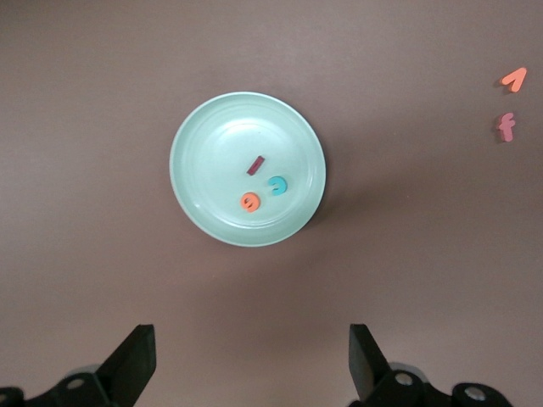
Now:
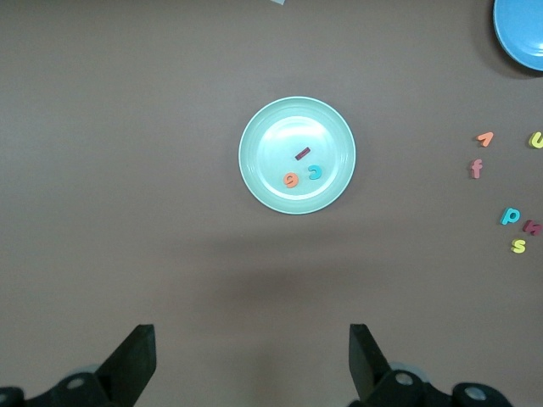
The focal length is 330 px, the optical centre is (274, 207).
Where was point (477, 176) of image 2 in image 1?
[509, 139]
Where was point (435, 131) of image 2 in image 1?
[434, 87]
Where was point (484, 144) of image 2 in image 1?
[514, 88]
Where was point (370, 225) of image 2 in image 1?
[368, 233]
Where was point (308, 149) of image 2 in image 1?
[261, 158]
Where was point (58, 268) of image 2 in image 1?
[35, 346]
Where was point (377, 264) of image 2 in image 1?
[388, 278]
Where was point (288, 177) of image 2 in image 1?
[246, 199]
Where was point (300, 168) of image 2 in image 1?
[258, 184]
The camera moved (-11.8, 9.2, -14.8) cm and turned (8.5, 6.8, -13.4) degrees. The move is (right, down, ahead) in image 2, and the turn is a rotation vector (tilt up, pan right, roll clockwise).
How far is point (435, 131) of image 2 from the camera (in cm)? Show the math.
Match in image 1: (434, 87)
Lens distortion: small
With the camera's turn undone = (434, 87) rotated by (-8.5, -6.8, 13.4) degrees = (400, 176)
Parallax in y = 176 - 131 = 45 px
Pixels from centre = 176 - 207 = -31 px
Depth = (focal length × move down - pixels from centre × move ahead) / parallax = (330 × 9.2 - (-31) × (-14.8)) / 45 = (3036 - 458.8) / 45 = 2577.2 / 45 = 57.3 cm
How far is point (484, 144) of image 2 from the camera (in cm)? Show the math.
Match in image 1: (514, 88)
Lens distortion: small
With the camera's turn undone = (514, 88) rotated by (-8.5, -6.8, 13.4) degrees = (466, 195)
Parallax in y = 195 - 144 = 51 px
Pixels from centre = 195 - 207 = -12 px
Depth = (focal length × move down - pixels from centre × move ahead) / parallax = (330 × 9.2 - (-12) × (-14.8)) / 51 = (3036 - 177.6) / 51 = 2858.4 / 51 = 56.0 cm
